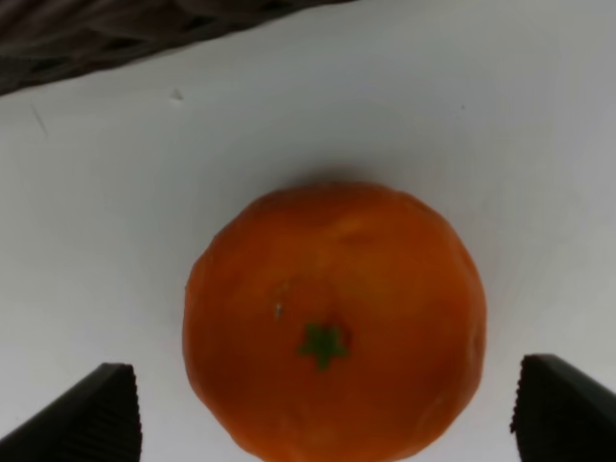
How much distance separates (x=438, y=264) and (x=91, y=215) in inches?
4.37

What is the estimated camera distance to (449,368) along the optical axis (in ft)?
0.423

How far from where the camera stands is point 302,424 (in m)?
0.127

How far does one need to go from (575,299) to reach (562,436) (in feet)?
0.284

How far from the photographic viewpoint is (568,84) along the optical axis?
6.95 inches

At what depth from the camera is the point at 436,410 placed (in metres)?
0.129

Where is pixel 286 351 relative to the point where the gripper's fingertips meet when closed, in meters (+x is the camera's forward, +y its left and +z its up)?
(0.002, 0.009, 0.005)

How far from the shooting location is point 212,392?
0.132 m

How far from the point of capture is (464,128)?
178mm

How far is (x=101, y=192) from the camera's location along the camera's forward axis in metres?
0.183

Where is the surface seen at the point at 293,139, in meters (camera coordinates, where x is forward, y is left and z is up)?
(0.180, 0.006, 0.030)

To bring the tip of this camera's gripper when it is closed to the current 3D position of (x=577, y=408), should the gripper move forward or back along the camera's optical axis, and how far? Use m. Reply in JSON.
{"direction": "back", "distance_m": 0.025}

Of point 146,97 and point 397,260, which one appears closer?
point 397,260

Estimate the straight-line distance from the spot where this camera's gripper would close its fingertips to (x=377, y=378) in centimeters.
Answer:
1.1

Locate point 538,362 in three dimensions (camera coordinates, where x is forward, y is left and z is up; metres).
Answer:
(0.113, -0.044, -0.024)

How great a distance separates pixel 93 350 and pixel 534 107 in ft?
0.511

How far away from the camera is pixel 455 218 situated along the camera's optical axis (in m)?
0.180

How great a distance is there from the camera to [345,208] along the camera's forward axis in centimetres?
12.9

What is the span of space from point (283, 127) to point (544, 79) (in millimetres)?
80

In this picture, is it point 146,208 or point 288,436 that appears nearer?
point 288,436

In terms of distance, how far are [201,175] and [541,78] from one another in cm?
10.7

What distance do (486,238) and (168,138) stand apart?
103 mm

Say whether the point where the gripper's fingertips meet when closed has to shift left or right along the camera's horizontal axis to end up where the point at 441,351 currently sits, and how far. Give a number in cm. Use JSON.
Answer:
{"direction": "right", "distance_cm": 2.5}

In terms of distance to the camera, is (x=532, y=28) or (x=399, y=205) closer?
(x=399, y=205)

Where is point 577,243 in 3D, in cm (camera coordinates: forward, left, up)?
(18.0, -8.1, -0.3)
